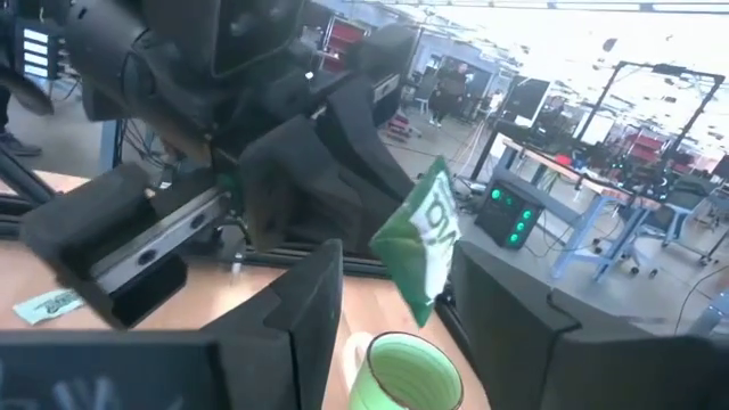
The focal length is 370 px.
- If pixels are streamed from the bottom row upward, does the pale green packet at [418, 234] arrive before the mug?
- no
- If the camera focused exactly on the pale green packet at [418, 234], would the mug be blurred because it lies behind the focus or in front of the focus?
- behind the focus
